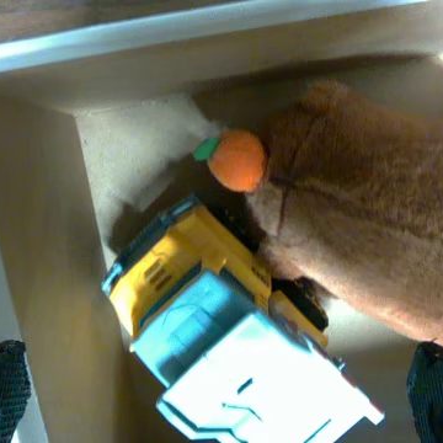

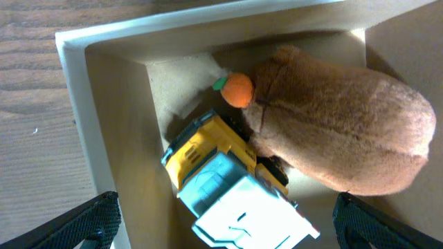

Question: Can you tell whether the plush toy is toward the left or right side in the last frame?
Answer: right

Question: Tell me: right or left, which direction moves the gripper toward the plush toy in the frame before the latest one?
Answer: right

